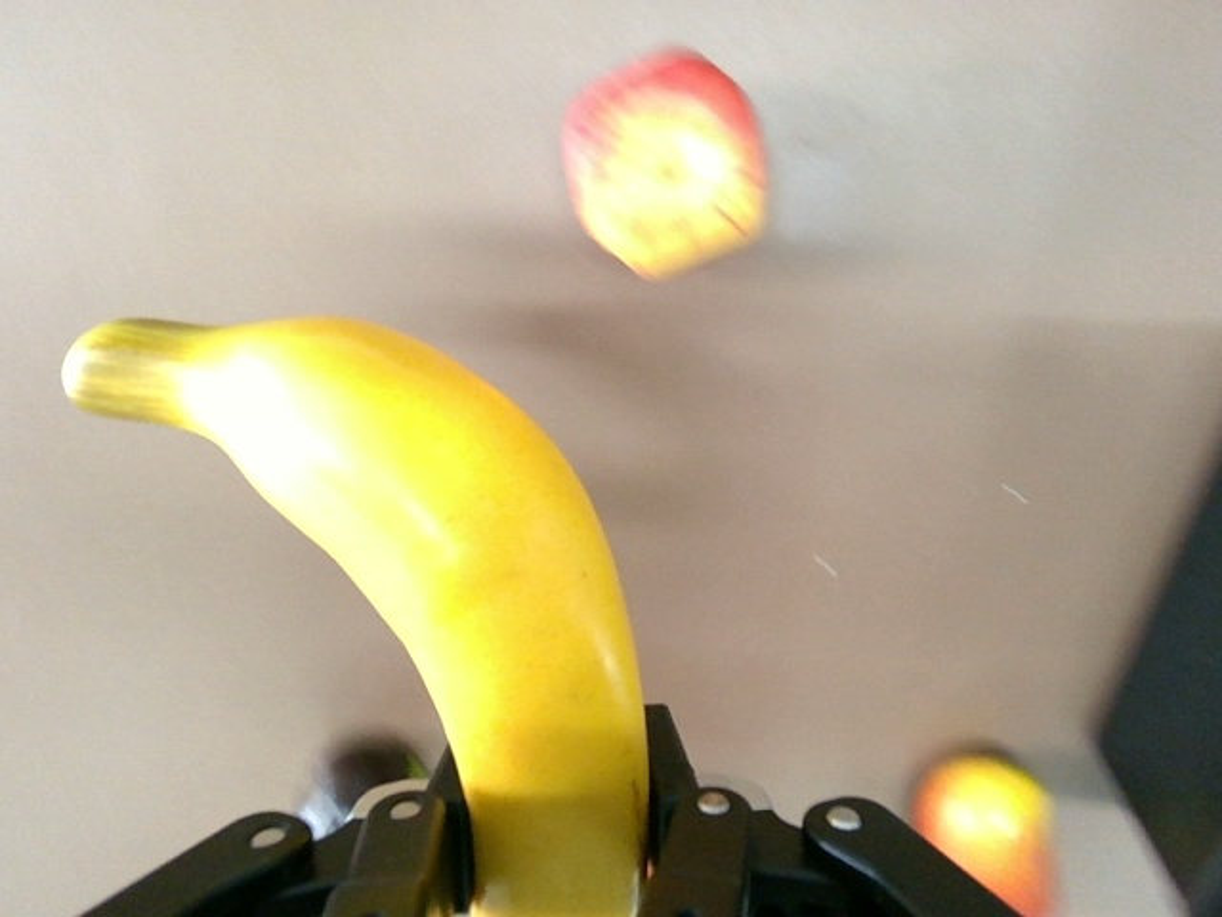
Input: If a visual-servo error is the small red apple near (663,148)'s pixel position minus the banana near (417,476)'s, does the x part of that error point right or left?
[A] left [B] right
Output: [B] right
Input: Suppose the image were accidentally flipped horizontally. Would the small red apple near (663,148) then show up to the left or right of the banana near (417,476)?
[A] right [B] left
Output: [B] left
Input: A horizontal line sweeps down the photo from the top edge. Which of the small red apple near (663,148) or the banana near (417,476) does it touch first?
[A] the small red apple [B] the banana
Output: [A] the small red apple
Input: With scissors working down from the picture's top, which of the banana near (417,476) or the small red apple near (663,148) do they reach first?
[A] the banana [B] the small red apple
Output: [B] the small red apple
